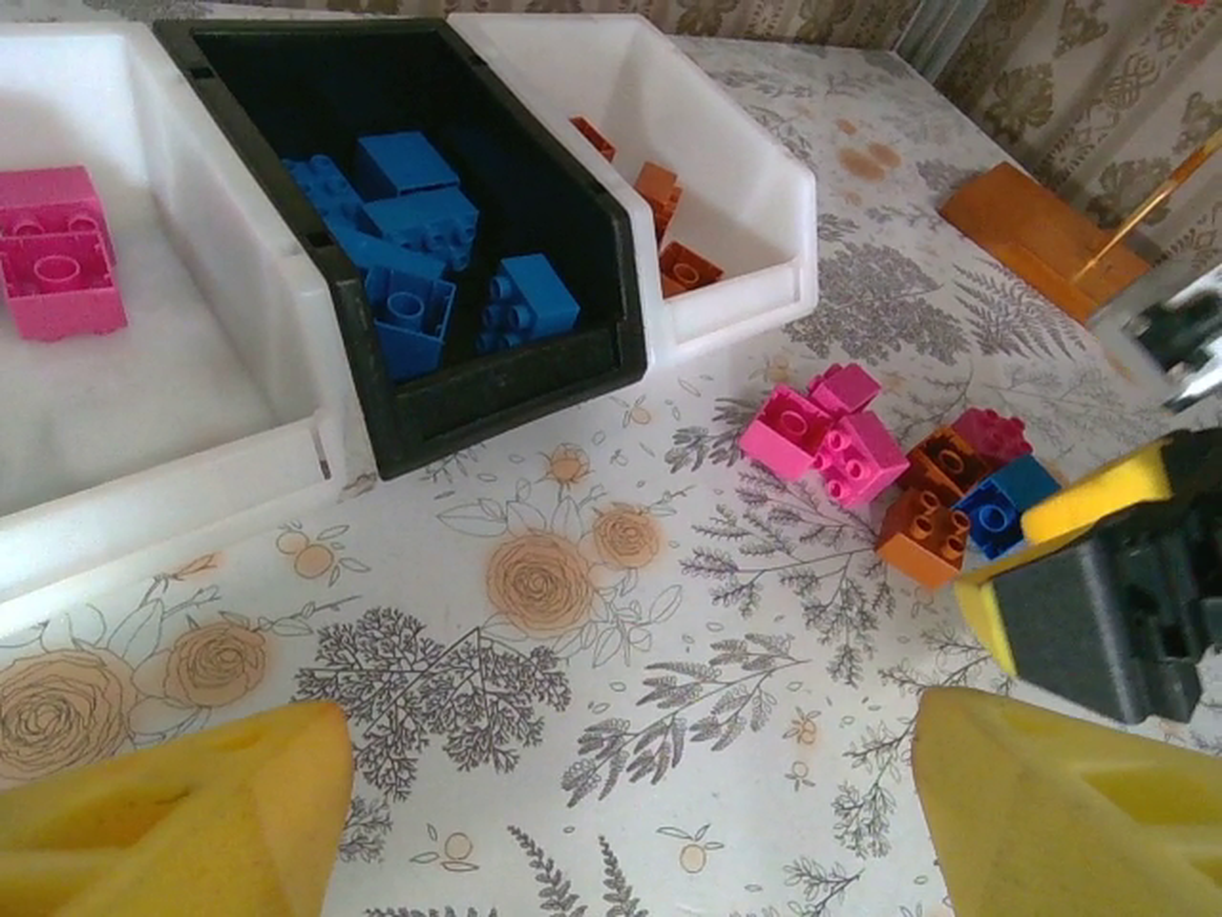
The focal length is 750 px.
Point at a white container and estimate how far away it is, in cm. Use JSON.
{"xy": [613, 71], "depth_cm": 40.7}
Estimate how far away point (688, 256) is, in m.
0.378
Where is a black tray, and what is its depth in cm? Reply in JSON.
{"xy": [291, 90], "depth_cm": 30.4}
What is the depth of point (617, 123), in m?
0.422
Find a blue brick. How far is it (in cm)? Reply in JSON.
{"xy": [396, 163], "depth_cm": 33.0}
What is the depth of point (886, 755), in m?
0.275
